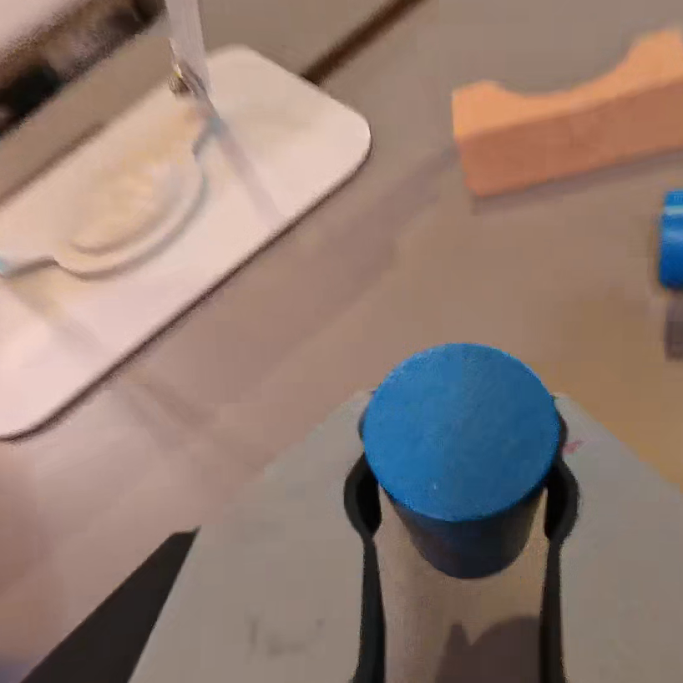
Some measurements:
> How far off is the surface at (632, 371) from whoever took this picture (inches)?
8.4
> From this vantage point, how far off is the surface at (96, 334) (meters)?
0.336
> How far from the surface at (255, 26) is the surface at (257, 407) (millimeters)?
285
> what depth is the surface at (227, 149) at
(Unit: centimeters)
38.6
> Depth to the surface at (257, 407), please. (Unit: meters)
0.274
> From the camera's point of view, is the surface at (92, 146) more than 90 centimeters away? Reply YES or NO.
NO
